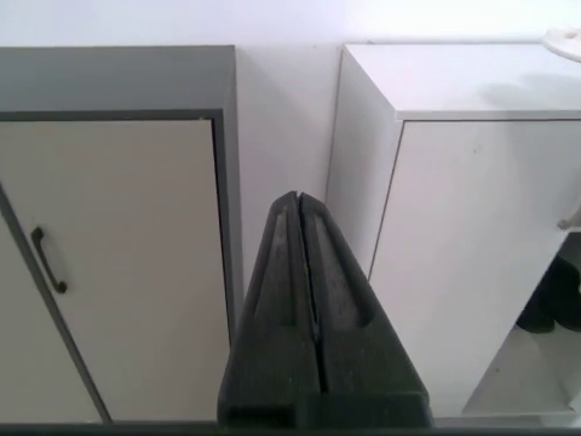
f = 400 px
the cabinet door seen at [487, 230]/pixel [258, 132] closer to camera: The cabinet door seen at [487, 230]
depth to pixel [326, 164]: 70.5 cm
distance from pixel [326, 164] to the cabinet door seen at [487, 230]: 30.2 cm
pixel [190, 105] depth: 36.6 cm
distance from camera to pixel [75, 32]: 54.7 cm
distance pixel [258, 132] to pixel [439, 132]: 33.8 cm
